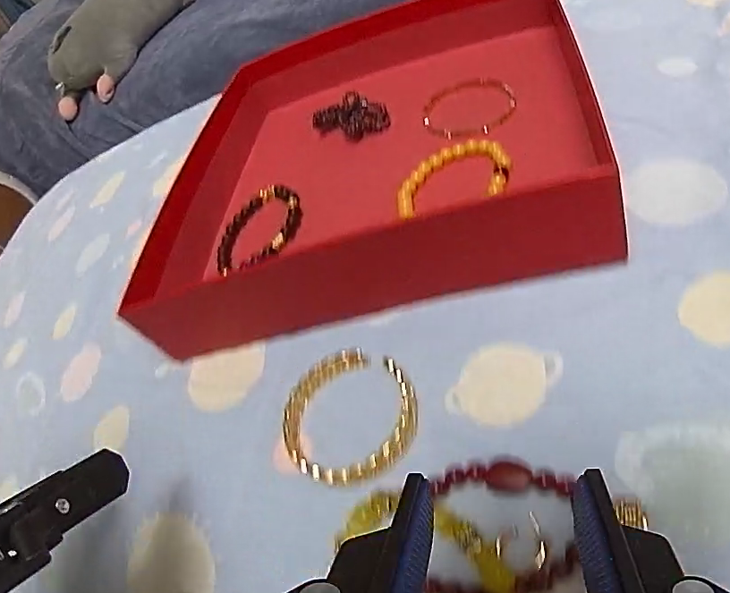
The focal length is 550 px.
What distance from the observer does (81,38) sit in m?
1.015

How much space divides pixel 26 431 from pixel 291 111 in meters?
0.313

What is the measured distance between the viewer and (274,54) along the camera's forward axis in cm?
39.8

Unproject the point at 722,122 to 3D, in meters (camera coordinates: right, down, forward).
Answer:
(0.174, -0.095, 0.230)

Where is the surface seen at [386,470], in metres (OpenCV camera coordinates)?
(0.006, 0.064, 0.199)

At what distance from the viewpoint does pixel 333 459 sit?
0.214m

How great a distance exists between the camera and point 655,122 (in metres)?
0.249

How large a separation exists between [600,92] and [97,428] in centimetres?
35.5

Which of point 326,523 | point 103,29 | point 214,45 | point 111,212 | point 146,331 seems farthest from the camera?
point 103,29

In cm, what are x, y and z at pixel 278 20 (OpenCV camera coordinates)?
(-17.2, -47.3, 87.2)

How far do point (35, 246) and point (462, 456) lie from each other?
1.927 ft

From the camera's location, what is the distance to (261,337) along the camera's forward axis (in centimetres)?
26.8

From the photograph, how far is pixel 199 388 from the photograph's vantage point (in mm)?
278

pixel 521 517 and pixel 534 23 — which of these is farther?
pixel 534 23

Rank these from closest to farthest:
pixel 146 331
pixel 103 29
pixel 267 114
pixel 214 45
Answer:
pixel 146 331 < pixel 267 114 < pixel 214 45 < pixel 103 29

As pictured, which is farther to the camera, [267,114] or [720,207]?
[267,114]

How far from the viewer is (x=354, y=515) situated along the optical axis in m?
0.192

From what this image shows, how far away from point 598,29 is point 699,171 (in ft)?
0.565

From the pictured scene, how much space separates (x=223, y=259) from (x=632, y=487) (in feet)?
0.837

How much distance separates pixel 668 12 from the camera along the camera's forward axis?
31.4 centimetres

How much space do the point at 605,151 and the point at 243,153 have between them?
27.7 centimetres

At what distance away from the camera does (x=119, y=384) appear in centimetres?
31.8

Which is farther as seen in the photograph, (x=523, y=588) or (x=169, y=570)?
(x=169, y=570)
